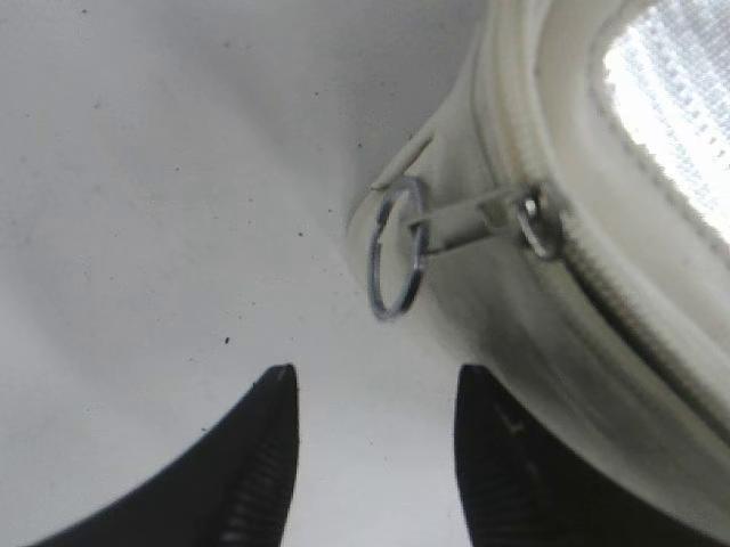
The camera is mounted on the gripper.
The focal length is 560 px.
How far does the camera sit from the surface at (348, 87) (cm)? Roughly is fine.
22
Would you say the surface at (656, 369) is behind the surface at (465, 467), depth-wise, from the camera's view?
Nope.
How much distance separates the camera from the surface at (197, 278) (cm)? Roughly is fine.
20
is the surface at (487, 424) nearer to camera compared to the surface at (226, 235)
Yep.
